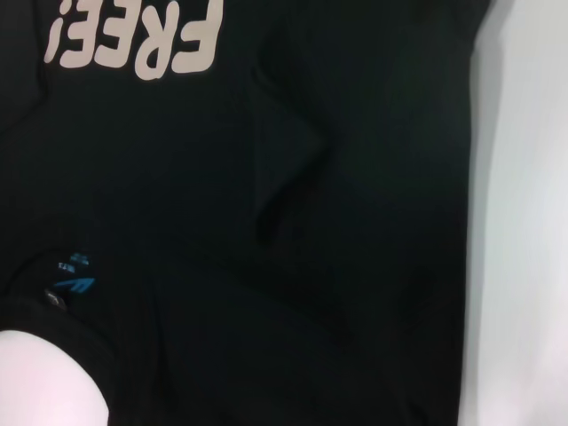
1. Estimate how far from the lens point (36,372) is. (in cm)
36.3 cm
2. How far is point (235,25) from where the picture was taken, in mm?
316 mm
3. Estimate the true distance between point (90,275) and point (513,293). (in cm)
25.7 cm
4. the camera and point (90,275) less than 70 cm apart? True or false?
true
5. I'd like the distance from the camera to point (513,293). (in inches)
8.6 in
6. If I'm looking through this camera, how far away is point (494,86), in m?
0.233 m
